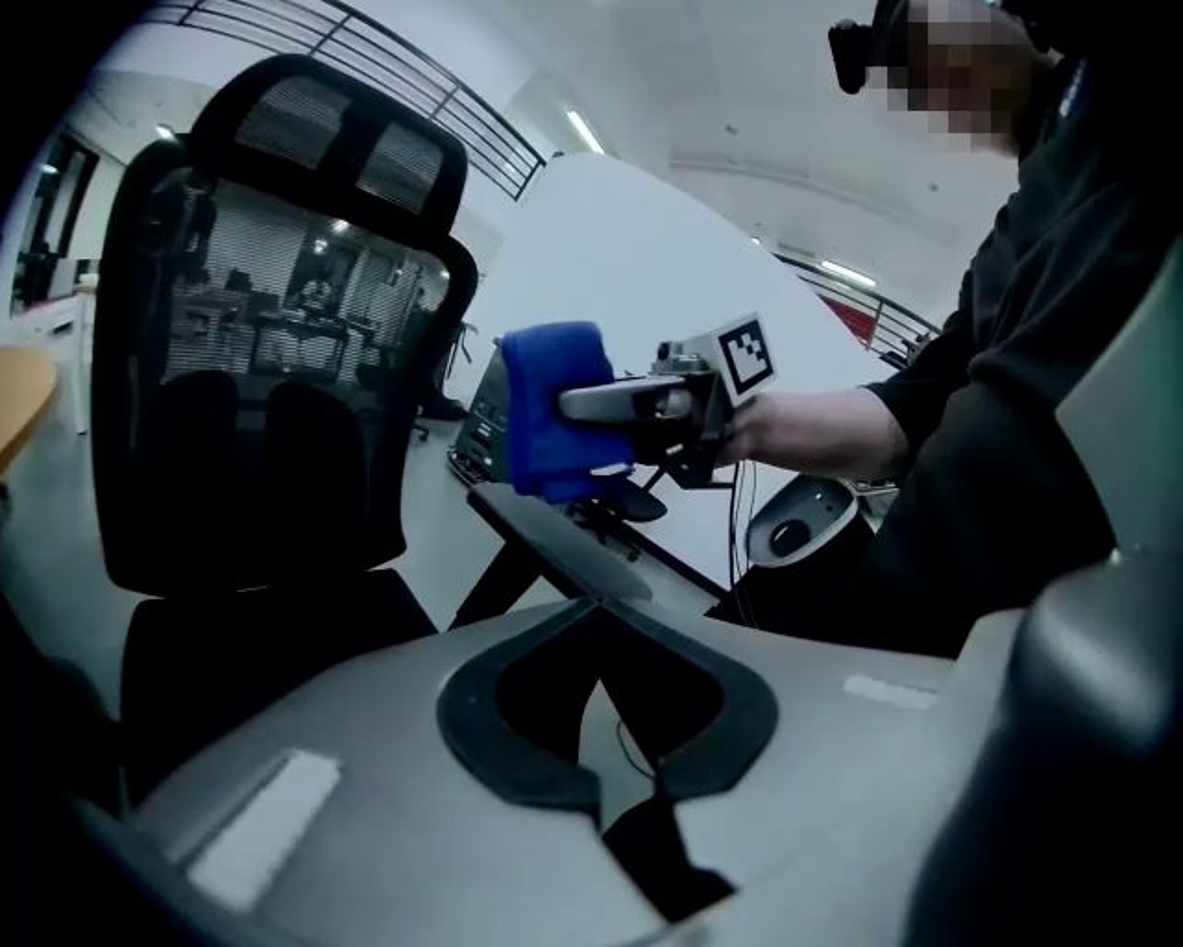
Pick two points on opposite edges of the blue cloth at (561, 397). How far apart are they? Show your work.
Real size ≈ 14.0 cm
Opposite edges: (551, 324), (576, 497)
Size in pixels = √((576 − 551)² + (497 − 324)²) = 175 px
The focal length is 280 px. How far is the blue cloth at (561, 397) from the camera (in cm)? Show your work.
Distance = focal length × real size / size in pixels = 280 × 14.0 / 175 = 22.4 cm
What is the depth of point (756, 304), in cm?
168.9
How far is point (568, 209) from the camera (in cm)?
239.8
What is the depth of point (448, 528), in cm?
145.1
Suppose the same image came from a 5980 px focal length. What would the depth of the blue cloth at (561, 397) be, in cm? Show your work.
Distance = focal length × real size / size in pixels = 5980 × 14.0 / 175 = 478.4 cm
